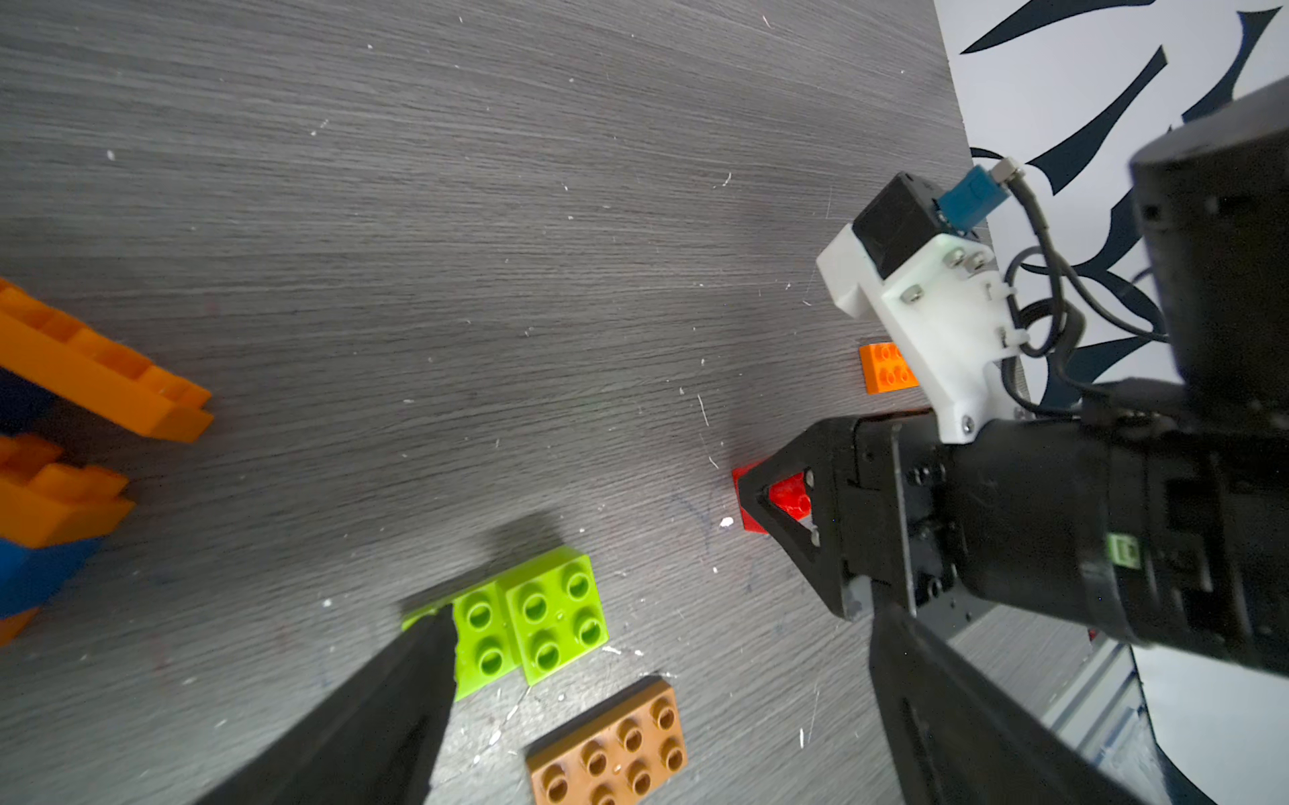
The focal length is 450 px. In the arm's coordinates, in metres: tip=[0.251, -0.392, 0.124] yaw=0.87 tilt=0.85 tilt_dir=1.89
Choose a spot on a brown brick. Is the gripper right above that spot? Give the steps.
Brown brick: pixel (614, 746)
Where the gripper would land: (543, 587)
Error right in the picture: about 0.039 m
Error up in the picture: about -0.064 m
Picture right, in the arm's axes = (cos(yaw), sin(yaw)) = (cos(0.87), sin(0.87)) = (0.645, 0.764)
Picture up, in the arm's axes = (-sin(yaw), cos(yaw)) = (-0.764, 0.645)
Move = error right * picture right + error up * picture up = 0.039 * (0.645, 0.764) + (-0.064) * (-0.764, 0.645) = (0.074, -0.011) m
New position = tip + move = (0.251, -0.392) + (0.074, -0.011) = (0.325, -0.403) m
Distance to move = sqrt(0.074^2 + (-0.011)^2) = 0.075 m
Lined up (within 0.02 m)? 0.075 >= 0.02, so no
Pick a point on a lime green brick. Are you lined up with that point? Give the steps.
Lime green brick: pixel (551, 620)
Where the gripper would land: (543, 587)
Error right in the picture: about 0.003 m
Error up in the picture: about -0.010 m
Picture right, in the arm's axes = (cos(yaw), sin(yaw)) = (cos(0.87), sin(0.87)) = (0.645, 0.764)
Picture up, in the arm's axes = (-sin(yaw), cos(yaw)) = (-0.764, 0.645)
Move = error right * picture right + error up * picture up = 0.003 * (0.645, 0.764) + (-0.010) * (-0.764, 0.645) = (0.010, -0.004) m
New position = tip + move = (0.251, -0.392) + (0.010, -0.004) = (0.261, -0.396) m
Distance to move = sqrt(0.010^2 + (-0.004)^2) = 0.011 m
Lined up (within 0.02 m)? 0.011 < 0.02, so yes
